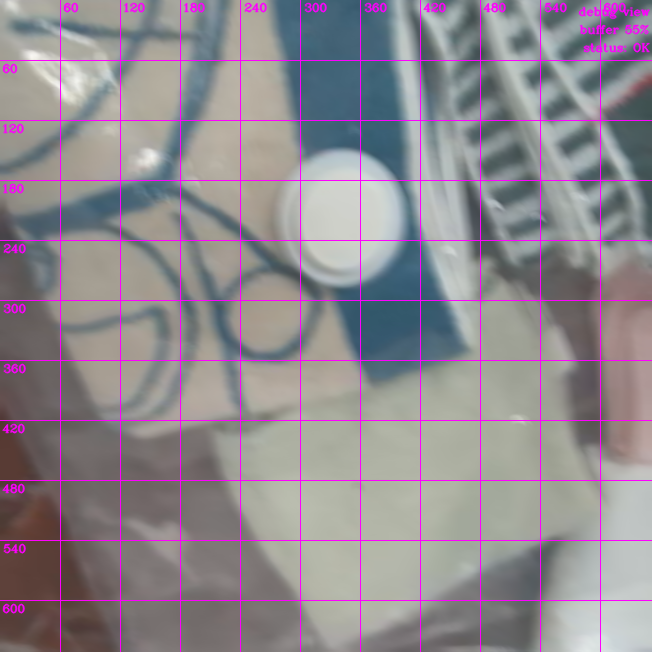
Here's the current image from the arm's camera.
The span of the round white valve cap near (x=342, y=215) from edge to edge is 57 millimeters.
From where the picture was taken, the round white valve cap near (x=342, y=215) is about 289 millimeters away.
